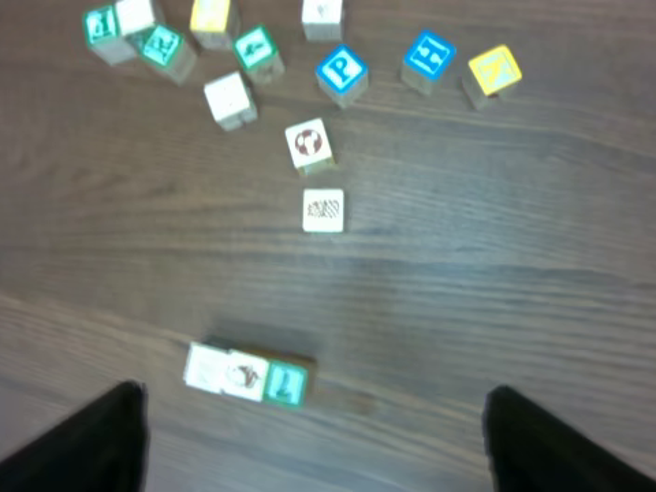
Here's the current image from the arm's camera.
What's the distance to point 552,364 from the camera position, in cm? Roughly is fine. It's about 33 centimeters away.
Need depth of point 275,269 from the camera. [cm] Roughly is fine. About 36 centimeters from the camera.
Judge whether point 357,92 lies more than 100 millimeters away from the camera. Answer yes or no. yes
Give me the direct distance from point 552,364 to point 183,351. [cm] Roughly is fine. About 29 centimeters.
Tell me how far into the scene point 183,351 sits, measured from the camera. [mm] It's about 367 millimeters away.
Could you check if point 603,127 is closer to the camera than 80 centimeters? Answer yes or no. yes
